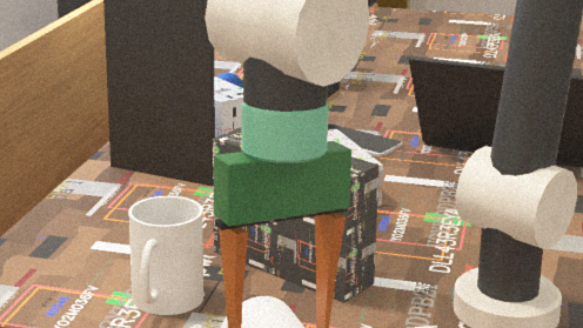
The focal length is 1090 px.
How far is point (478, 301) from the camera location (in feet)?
4.103

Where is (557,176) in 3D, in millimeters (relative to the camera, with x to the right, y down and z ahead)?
(287, 14, 1192)

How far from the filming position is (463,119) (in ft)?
5.660

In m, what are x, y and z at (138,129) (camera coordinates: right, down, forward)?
(-0.235, -0.052, 1.656)

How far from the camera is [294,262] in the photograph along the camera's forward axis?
1.343 metres

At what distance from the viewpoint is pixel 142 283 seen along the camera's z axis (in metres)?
1.221

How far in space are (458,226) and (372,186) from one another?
26.9 cm

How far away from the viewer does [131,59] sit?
161.8 centimetres

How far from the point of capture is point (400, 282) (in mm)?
1363

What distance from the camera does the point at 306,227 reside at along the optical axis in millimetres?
1314

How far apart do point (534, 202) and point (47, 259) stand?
623mm

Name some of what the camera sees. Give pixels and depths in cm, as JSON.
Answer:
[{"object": "mug", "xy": [166, 254], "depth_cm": 124.6}]

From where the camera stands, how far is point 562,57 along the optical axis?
116.8cm

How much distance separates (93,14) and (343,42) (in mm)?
1317
